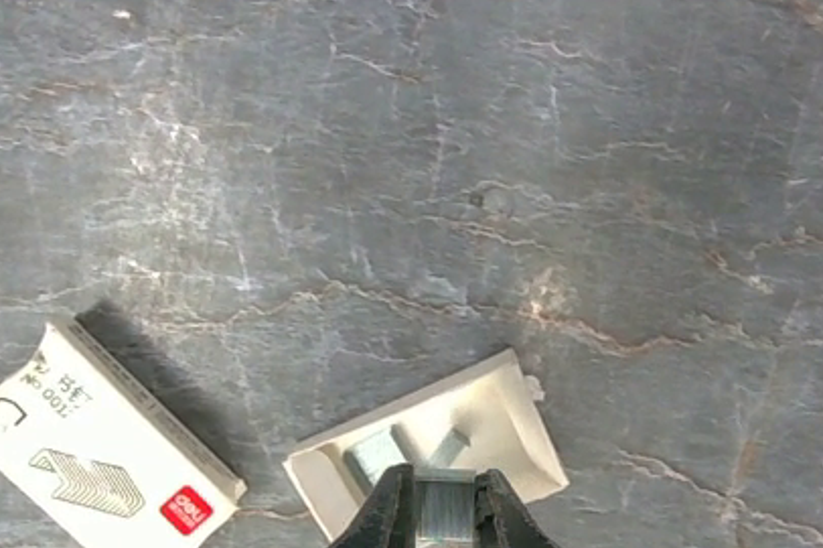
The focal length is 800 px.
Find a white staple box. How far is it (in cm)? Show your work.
Pixel: (94, 457)
Opposite edges: (47, 515), (156, 400)
Span in pixels = √((156 - 47)² + (515 - 400)²) = 158 px
True span ≈ 3.2 cm
Distance from the camera = focal length × true span / span in pixels = 800 × 3.2 / 158 = 16.2 cm
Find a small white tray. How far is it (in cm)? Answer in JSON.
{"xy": [499, 423], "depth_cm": 17.8}
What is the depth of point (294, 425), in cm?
17.8
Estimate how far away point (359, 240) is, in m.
0.168
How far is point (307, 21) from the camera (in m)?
0.157
